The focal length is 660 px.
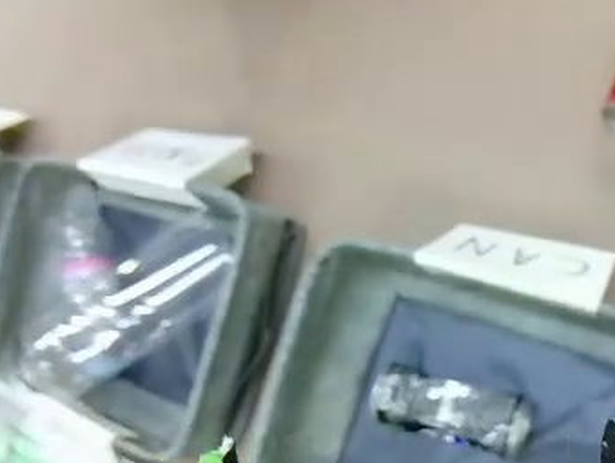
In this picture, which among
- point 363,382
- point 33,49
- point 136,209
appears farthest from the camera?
point 33,49

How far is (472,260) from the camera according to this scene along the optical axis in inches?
16.98

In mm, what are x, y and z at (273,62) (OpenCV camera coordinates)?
(-37, -171, 657)

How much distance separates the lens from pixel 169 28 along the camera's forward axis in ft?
2.397

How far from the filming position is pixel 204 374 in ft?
1.591

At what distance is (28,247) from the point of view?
653 millimetres

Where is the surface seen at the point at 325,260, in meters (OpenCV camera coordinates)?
(0.013, 0.020, 0.469)

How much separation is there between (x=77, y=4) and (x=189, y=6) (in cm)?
20.0

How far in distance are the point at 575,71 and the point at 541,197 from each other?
12.0 centimetres

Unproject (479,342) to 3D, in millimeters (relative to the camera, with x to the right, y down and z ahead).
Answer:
(134, 86, 498)

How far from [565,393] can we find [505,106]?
0.814 ft

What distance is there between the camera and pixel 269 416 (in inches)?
18.23

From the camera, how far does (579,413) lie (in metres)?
0.453

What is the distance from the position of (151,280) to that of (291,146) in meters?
0.182

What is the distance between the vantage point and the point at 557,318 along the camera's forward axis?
464 mm

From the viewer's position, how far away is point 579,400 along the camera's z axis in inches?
17.91

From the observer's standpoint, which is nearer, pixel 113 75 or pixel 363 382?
pixel 363 382

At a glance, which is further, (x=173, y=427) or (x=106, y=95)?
(x=106, y=95)

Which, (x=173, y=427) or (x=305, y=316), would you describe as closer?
(x=305, y=316)

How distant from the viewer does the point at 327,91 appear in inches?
24.48

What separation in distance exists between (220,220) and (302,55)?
0.613 ft

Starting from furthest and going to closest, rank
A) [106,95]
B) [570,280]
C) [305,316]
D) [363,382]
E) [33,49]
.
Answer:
[33,49]
[106,95]
[363,382]
[305,316]
[570,280]

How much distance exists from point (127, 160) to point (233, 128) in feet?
0.397
